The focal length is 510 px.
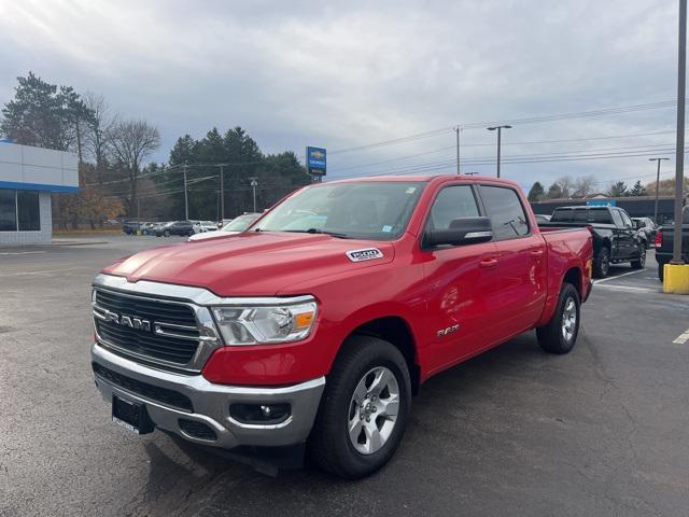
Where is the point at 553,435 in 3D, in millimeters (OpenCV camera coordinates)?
(1542, 1304, 3758)

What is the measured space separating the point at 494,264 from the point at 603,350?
2.84 metres

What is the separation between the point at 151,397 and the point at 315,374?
95cm

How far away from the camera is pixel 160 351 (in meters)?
2.82

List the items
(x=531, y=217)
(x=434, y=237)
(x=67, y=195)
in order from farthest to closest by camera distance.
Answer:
(x=67, y=195) > (x=531, y=217) > (x=434, y=237)

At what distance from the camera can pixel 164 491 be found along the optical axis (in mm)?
3006

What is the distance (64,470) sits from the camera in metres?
3.28

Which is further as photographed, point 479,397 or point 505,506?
point 479,397

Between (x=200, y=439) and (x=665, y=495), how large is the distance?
105 inches

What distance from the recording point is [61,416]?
4137 millimetres

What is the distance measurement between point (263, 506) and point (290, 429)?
22.2 inches

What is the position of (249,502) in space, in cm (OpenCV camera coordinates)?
(-54, 137, 288)

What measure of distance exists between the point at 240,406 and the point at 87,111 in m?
75.3

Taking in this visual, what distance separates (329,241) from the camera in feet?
11.5

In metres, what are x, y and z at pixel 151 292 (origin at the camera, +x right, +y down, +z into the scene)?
(-1.06, 0.19, 2.81)

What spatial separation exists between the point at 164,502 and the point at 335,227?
2145 mm

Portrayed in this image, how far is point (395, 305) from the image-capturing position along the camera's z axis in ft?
10.5

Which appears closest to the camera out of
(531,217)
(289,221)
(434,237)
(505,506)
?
(505,506)

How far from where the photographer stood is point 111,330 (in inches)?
125

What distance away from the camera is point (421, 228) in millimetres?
3631

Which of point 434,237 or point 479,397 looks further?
point 479,397

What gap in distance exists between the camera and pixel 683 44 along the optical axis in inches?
417

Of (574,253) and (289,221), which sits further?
(574,253)
